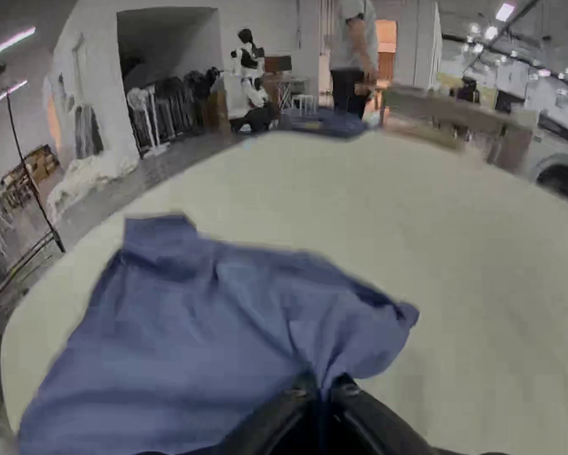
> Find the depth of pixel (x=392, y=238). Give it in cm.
28.4
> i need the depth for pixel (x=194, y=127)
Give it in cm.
422.4
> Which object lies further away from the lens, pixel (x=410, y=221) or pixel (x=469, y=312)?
pixel (x=410, y=221)
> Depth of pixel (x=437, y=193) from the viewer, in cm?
39.0
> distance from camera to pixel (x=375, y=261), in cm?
25.4
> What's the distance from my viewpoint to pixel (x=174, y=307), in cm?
18.4
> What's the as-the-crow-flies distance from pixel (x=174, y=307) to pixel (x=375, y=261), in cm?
20.8
